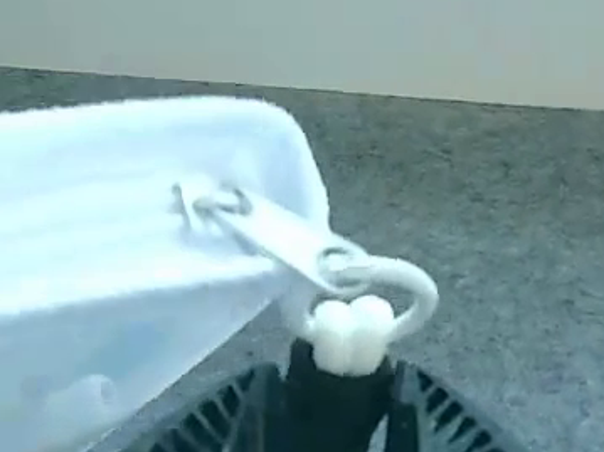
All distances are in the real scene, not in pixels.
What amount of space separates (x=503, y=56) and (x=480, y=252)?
14.4 cm

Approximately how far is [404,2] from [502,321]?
0.661 feet

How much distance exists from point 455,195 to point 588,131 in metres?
0.11

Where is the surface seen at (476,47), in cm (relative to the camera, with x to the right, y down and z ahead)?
(10.3, -10.4, 44.3)

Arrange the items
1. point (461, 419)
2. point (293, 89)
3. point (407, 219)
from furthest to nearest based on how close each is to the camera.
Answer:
point (293, 89) → point (407, 219) → point (461, 419)

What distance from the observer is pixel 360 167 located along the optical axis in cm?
41.0

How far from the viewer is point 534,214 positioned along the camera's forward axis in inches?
15.03

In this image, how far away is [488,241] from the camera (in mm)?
365

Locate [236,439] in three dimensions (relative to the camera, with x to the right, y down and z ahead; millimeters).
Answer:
(-9, 31, 109)

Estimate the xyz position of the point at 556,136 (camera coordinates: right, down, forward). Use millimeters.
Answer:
(147, -52, 435)

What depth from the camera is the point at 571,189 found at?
398 mm

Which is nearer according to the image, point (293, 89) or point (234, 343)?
point (234, 343)

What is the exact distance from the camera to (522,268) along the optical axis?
35.2 cm

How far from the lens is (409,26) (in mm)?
440

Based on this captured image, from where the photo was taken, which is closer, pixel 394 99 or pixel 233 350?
pixel 233 350

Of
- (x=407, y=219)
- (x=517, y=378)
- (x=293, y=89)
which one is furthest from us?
(x=293, y=89)

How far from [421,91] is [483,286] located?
0.16m

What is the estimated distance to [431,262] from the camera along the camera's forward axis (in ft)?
1.16

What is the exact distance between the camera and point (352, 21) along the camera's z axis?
0.44 m

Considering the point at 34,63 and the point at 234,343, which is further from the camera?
the point at 34,63

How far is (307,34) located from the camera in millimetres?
451

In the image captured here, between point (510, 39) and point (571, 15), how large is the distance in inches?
1.37

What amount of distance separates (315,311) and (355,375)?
12mm
